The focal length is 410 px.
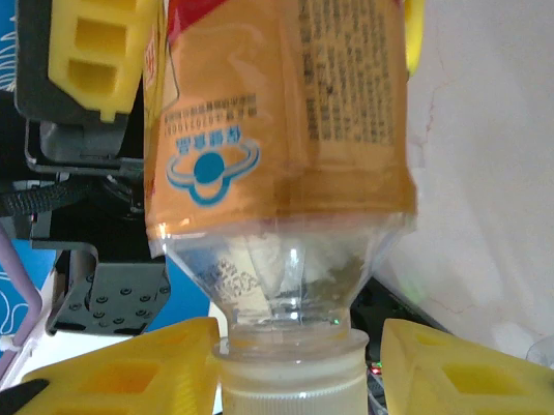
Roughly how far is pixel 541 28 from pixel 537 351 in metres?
0.276

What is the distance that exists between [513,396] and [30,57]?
10.9cm

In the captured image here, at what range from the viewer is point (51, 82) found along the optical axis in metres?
0.092

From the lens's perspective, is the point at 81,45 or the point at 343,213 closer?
the point at 343,213

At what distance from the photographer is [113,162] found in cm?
12.4

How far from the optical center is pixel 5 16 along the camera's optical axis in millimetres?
481

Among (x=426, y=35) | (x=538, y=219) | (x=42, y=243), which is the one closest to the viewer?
(x=42, y=243)

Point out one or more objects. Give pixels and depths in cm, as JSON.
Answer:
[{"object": "cap", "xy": [292, 384], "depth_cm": 7.2}]

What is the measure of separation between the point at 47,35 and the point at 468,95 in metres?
0.405

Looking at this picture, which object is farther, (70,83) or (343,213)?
(70,83)

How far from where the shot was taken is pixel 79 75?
94mm

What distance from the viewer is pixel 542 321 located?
33.1cm

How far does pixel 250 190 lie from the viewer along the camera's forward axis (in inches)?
2.50

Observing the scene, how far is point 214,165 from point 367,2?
0.039 metres

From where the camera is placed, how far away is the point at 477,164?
0.389m

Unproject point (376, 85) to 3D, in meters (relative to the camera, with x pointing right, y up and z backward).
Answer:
(0.017, 0.021, -0.069)

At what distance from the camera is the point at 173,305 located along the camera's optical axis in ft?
2.220

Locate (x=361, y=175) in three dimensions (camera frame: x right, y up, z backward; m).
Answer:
(0.014, 0.005, -0.066)
